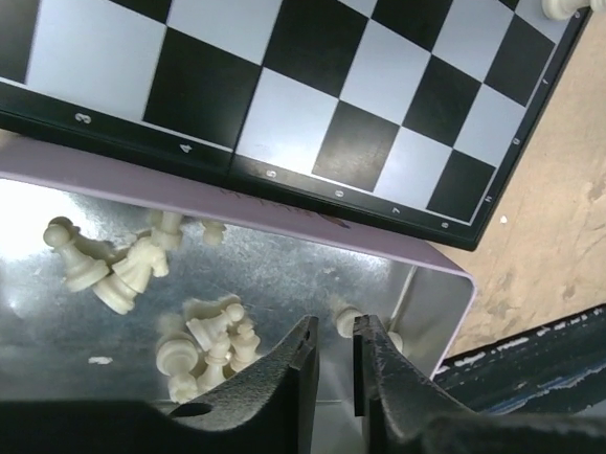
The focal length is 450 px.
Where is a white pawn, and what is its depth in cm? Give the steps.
Pixel: (87, 270)
Edge pixels: (62, 225), (90, 284)
Size in the image = √((90 - 62)² + (284 - 225)²) = 65 px
True size ≈ 2.4 cm
Depth = focal length × true size / size in the image = 450 × 2.4 / 65 = 16.6 cm
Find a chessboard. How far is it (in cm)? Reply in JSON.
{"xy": [345, 105], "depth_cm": 17.9}
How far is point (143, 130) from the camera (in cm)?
15.1
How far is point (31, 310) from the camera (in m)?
0.172
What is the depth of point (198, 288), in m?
0.199
